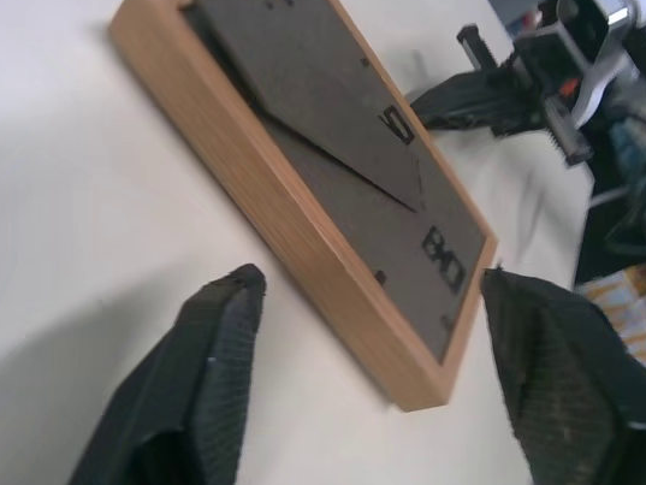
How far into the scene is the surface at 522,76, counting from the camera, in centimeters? 27.7
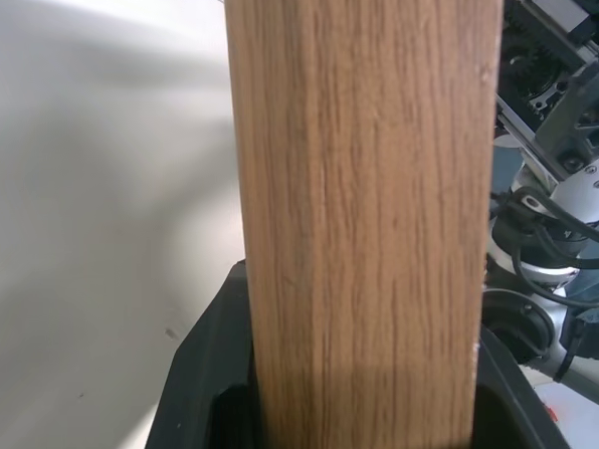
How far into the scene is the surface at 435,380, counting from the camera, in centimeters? 5.5
